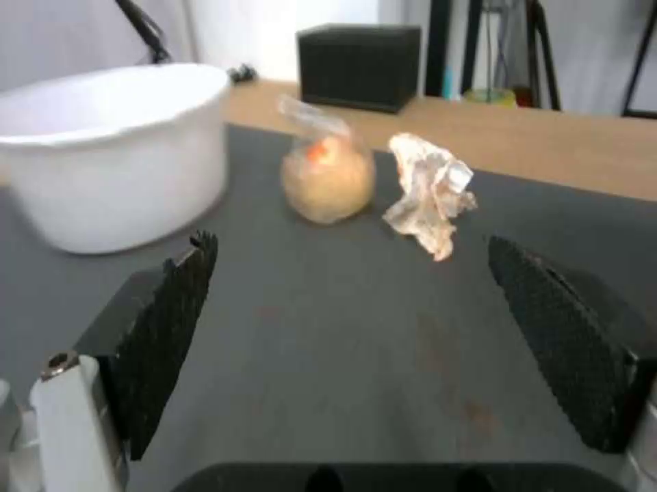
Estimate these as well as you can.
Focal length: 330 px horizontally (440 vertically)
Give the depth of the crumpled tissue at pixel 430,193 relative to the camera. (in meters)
~0.283 m
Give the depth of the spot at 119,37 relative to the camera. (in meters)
~1.022 m
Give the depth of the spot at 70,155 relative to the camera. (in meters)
~0.243 m
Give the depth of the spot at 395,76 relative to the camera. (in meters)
~0.541 m
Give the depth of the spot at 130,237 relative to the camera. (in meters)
~0.296 m
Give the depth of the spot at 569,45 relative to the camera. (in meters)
~2.259 m
